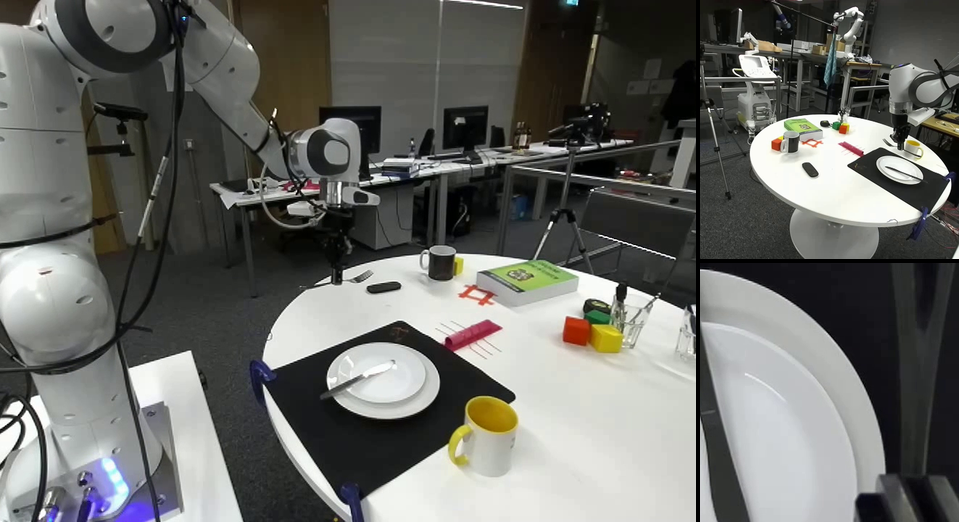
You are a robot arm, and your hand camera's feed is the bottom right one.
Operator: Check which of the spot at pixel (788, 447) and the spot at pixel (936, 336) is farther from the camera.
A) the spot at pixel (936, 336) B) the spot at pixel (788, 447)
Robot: B
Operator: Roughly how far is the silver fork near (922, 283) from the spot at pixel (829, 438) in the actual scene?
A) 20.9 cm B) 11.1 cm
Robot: A
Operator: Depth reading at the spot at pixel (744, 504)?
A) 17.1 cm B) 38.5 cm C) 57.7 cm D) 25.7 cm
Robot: B
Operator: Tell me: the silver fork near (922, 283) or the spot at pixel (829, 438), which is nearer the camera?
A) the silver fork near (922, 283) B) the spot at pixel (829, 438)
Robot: A
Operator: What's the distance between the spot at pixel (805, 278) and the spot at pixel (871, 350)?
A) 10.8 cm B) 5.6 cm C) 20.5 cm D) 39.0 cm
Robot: B
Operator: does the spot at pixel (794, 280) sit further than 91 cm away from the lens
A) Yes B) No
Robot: B
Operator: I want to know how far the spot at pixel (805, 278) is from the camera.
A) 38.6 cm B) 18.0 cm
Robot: A
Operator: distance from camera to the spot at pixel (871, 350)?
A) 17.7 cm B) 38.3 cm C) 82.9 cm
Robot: B
